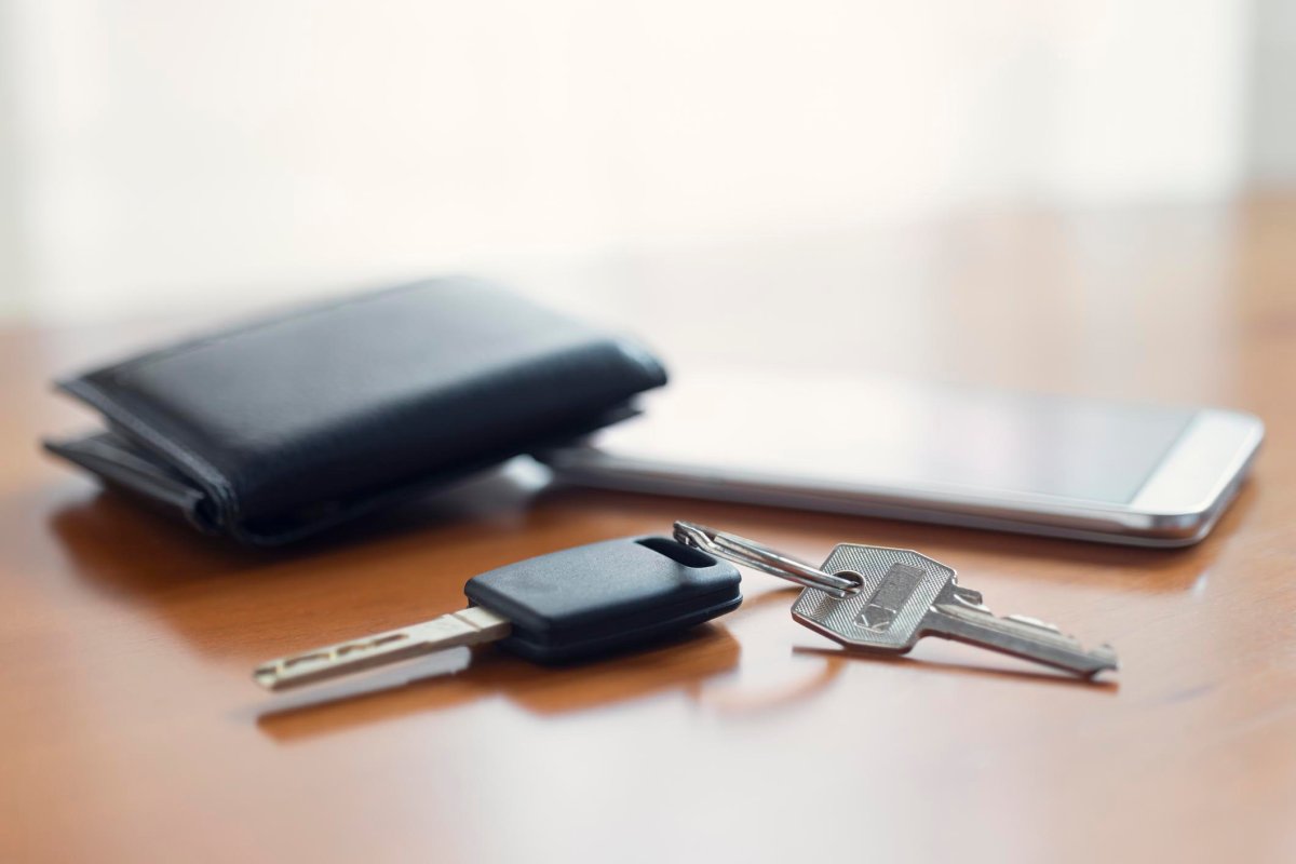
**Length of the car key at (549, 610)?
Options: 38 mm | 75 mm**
75 mm

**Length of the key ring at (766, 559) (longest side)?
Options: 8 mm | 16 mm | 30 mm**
30 mm

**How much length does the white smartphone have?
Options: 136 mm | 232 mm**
136 mm

